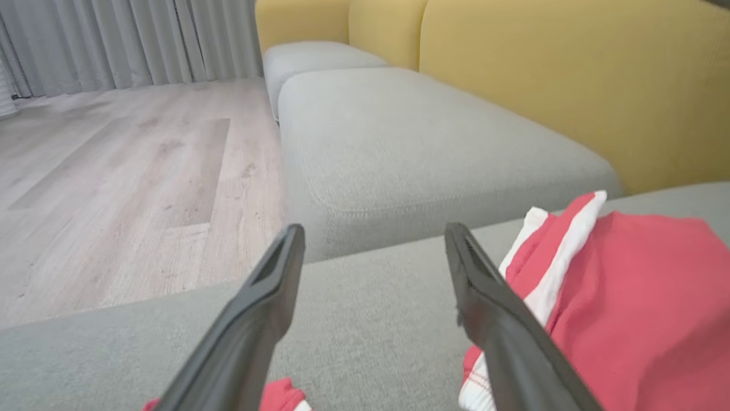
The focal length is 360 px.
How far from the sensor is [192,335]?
269 millimetres

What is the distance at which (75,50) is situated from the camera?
2.771 m

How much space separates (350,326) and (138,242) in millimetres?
985

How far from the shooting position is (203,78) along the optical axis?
10.303 feet

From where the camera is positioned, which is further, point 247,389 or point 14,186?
point 14,186

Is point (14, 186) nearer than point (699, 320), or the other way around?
point (699, 320)

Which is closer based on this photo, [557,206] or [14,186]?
[557,206]

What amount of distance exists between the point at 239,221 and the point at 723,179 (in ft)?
3.785

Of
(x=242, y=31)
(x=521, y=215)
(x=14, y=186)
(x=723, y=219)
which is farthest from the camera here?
(x=242, y=31)

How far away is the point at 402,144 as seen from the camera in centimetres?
62.6

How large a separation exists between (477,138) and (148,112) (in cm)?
233.2

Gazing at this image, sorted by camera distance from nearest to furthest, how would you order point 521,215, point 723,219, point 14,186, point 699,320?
point 699,320, point 723,219, point 521,215, point 14,186

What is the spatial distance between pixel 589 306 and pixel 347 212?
0.332 metres

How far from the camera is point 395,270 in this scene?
1.054 ft

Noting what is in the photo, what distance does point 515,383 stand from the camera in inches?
2.47

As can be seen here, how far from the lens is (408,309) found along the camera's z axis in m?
0.273

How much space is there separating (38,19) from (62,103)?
0.718 meters

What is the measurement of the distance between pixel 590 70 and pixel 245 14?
3.049 metres

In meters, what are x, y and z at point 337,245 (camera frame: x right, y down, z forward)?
(-0.038, 0.056, 0.501)

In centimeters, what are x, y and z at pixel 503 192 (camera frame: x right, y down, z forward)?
(21.3, -2.0, 53.8)

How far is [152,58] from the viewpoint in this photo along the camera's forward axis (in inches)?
116.43

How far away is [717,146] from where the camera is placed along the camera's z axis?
56.6cm

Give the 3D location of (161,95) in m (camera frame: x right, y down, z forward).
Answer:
(-1.534, -0.831, 2.671)
